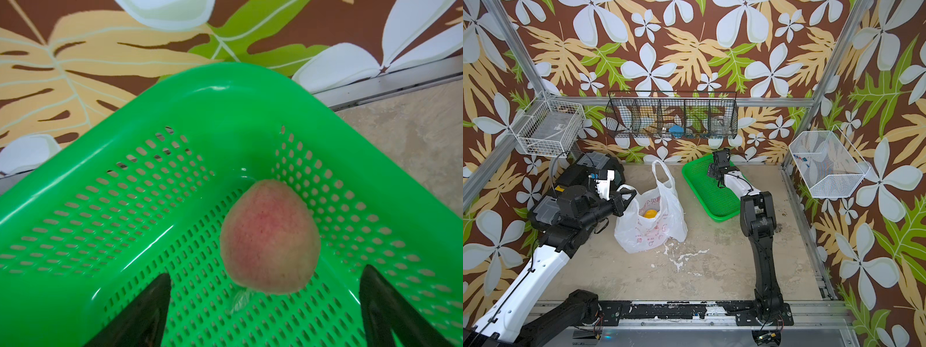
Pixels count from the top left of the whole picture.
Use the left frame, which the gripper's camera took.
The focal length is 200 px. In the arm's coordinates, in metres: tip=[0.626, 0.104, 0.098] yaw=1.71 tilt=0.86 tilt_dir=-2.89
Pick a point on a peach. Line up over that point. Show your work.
Peach: at (270, 240)
Where the gripper would land: (255, 281)
Offset right in the picture ≈ 0.010 m
Offset up in the picture ≈ 0.020 m
Picture right, in the arm's axes = (cos(yaw), sin(yaw)) = (cos(1.71), sin(1.71)) = (-0.139, 0.990)
Picture up, in the arm's axes = (-sin(yaw), cos(yaw)) = (-0.990, -0.139)
Move = offset right * picture right + offset up * picture up = 0.010 * (-0.139, 0.990) + 0.020 * (-0.990, -0.139) = (-0.021, 0.007) m
Goal = tip + move = (0.626, 0.104) + (-0.021, 0.007) = (0.605, 0.111) m
Distance to move = sqrt((-0.021)^2 + 0.007^2) = 0.022 m
Lined up to begin with (within 0.02 m)? 0.022 >= 0.02, so no
